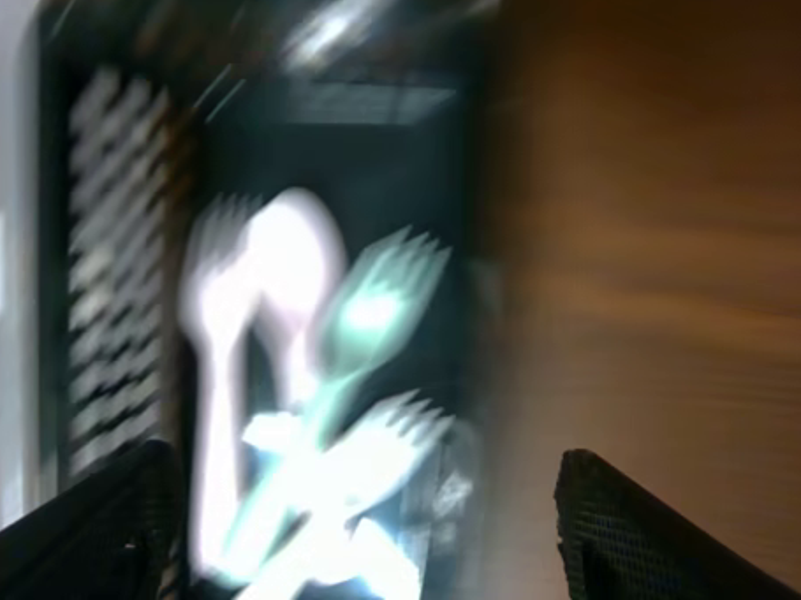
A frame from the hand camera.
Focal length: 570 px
Q: What forward distance along the approach axis separates the fingertips from the green fork at [372, 321] in inches?
A: 5.3 inches more.
Q: How big is the sideways gap from the hand to the basket at [99, 284], and which way in inches?
A: I'd say 3.5 inches to the left.
Q: Are you pointing at the green fork at [372, 321] closely enough that the miss is under 0.95 inches?
A: No
